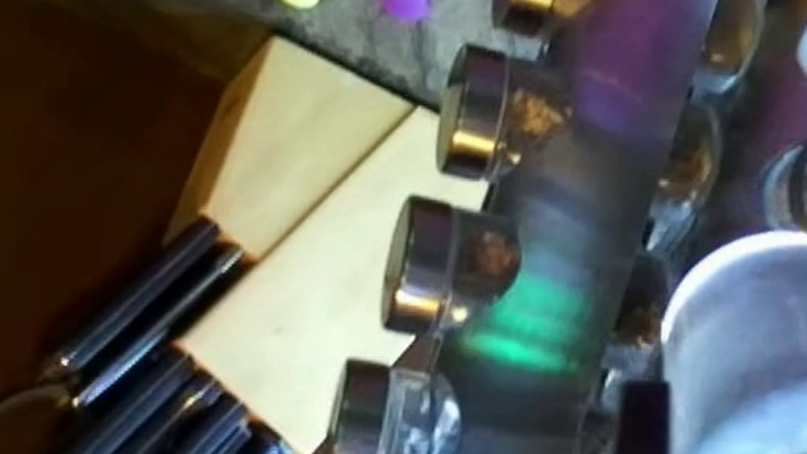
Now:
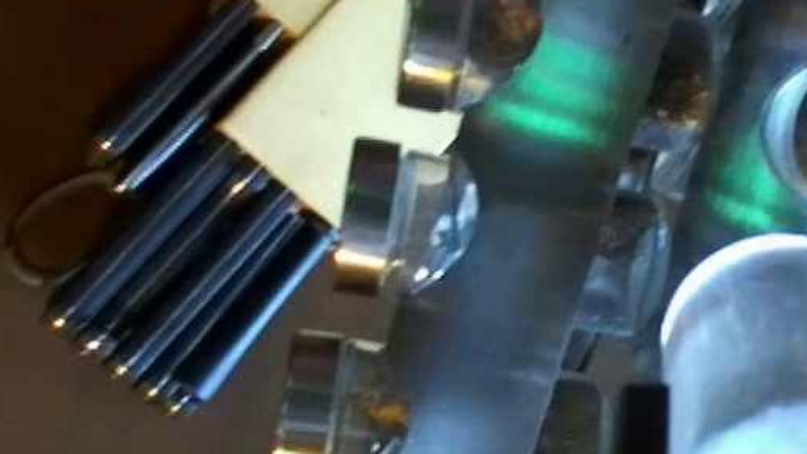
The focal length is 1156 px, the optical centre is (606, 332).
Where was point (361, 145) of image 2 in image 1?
[352, 365]
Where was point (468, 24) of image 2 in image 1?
[454, 259]
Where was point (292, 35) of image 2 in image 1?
[251, 258]
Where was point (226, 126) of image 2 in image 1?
[183, 343]
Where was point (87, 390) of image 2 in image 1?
out of view
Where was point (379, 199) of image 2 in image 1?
[369, 415]
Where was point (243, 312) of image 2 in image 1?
out of view
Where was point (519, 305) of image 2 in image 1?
out of view
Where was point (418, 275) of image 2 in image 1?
out of view
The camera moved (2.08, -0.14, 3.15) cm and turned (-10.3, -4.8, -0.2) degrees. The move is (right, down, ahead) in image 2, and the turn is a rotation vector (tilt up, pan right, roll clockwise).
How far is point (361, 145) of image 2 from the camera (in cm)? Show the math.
In image 1: (352, 365)
Lens distortion: small
With the camera's turn undone = (352, 365) rotated by (10.3, 4.8, 0.2) degrees = (450, 156)
Disparity in x = 450 - 361 = 89 px
Pixels from centre = 450 - 606 = -156 px
Depth = (focal length × move right - pixels from centre × move ahead) / disparity = (1156 × 2.08 - (-156) × 3.15) / 89 = (2404.48 - (-491.4)) / 89 = 2895.88 / 89 = 32.5 cm
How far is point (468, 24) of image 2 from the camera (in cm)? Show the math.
In image 1: (454, 259)
Lens distortion: small
With the camera's turn undone = (454, 259) rotated by (10.3, 4.8, 0.2) degrees = (550, 47)
Disparity in x = 550 - 468 = 82 px
Pixels from centre = 550 - 606 = -56 px
Depth = (focal length × move right - pixels from centre × move ahead) / disparity = (1156 × 2.08 - (-56) × 3.15) / 82 = (2404.48 - (-176.4)) / 82 = 2580.88 / 82 = 31.5 cm
